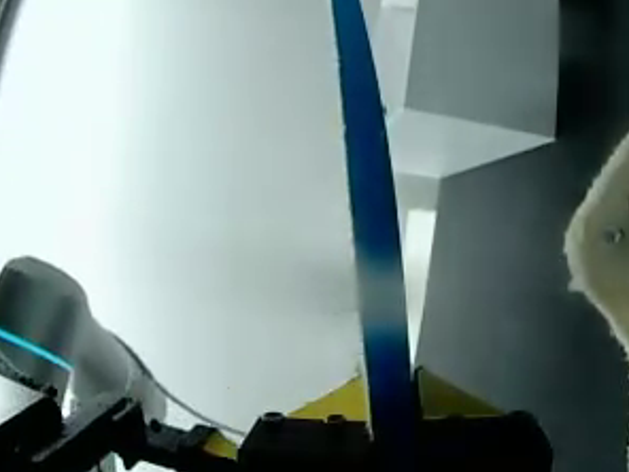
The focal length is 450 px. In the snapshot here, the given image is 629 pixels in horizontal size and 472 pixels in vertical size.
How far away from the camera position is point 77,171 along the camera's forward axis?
1614mm

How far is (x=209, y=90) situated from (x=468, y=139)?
136.6 centimetres

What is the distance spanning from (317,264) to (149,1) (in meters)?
1.246

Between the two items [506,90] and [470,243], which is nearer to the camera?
[506,90]

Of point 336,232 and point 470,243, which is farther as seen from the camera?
point 336,232

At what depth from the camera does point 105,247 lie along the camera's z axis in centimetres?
163.7

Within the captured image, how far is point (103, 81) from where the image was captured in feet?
5.183

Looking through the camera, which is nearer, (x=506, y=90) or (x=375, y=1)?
(x=506, y=90)

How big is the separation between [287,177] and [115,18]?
993 millimetres

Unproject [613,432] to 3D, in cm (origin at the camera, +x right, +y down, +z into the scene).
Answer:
(18.3, 13.1, 22.0)

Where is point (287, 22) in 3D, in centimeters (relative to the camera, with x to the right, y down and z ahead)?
(-12.5, -79.4, 155.5)

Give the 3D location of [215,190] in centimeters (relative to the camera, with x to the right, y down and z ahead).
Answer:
(-36.5, -16.3, 161.7)

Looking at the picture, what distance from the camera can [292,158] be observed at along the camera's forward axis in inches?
63.19

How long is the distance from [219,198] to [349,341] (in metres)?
0.714

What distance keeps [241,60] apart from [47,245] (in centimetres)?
108.5

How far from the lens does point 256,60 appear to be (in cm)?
157.0

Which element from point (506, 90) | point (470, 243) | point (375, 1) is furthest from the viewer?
point (375, 1)

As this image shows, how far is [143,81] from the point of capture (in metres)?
1.579

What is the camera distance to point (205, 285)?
5.405 feet

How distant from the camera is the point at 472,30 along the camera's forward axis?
13.50 inches

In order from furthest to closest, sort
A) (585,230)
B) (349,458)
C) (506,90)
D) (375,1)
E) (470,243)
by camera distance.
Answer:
(375,1), (470,243), (506,90), (585,230), (349,458)

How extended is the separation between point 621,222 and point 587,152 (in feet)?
0.617

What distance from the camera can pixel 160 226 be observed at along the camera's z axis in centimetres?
162.9
